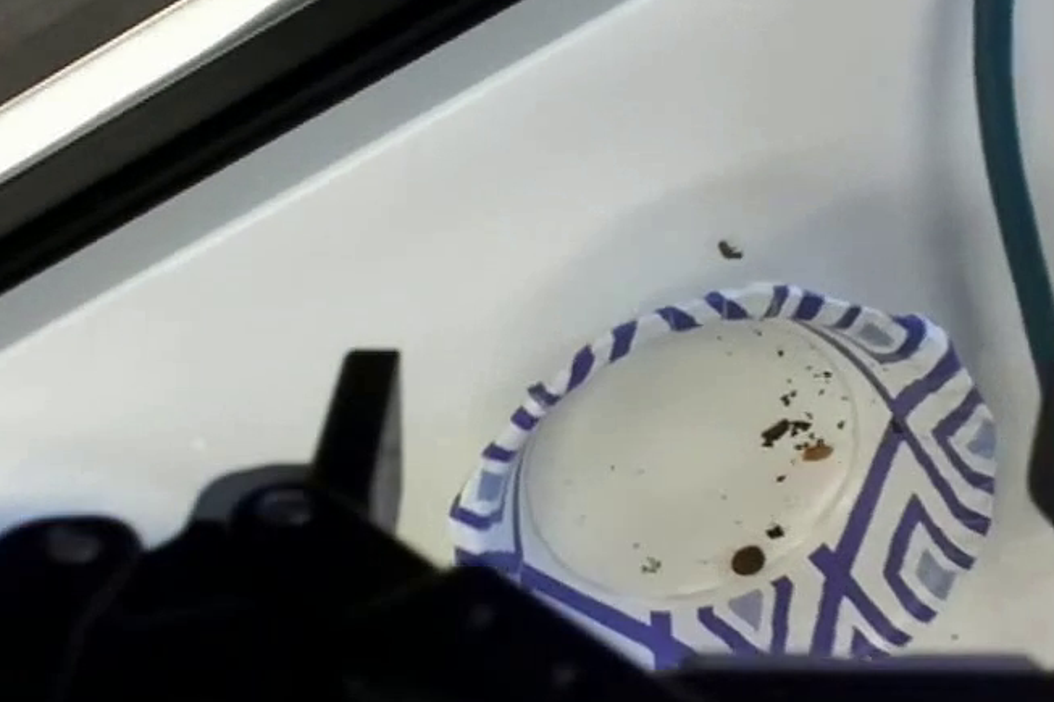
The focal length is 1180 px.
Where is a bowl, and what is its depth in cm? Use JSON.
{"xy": [731, 484], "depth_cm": 34.7}
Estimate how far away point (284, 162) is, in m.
0.303
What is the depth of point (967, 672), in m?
0.096
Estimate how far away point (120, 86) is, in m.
0.327
